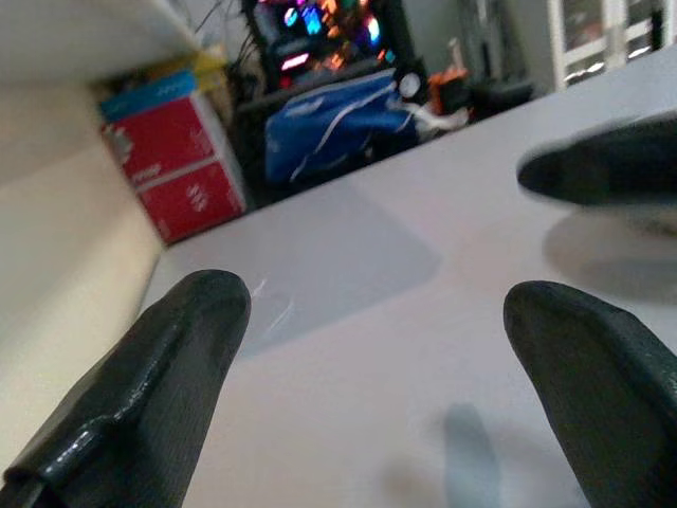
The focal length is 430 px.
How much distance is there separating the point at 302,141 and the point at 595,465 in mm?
767

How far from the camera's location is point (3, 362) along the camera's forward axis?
29.5cm

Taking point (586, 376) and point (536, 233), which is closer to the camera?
point (586, 376)

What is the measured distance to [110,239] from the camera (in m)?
0.546

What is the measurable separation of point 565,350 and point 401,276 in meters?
0.305

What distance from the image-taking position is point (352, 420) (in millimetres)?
262

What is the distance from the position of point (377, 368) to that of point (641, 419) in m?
0.240

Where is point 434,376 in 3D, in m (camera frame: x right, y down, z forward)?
(0.057, 0.077, 0.271)

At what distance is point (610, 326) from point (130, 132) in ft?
2.427

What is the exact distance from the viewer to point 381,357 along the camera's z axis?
30.3 cm

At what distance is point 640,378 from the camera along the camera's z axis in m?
0.061

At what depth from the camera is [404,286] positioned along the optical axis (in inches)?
14.55

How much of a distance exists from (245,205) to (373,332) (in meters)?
0.501

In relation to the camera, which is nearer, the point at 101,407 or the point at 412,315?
the point at 101,407

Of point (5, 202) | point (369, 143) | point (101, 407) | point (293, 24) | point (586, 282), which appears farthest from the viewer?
point (293, 24)

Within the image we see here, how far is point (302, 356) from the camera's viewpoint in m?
0.332

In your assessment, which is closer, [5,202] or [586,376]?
[586,376]

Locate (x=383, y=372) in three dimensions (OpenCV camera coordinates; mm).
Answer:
(27, 80, 288)

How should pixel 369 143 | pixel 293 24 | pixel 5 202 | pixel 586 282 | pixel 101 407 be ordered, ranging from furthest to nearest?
pixel 293 24, pixel 369 143, pixel 5 202, pixel 586 282, pixel 101 407

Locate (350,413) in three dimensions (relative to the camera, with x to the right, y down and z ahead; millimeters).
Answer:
(5, 100, 268)

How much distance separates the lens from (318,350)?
0.332m

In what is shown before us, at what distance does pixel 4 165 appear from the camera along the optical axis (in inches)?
15.50
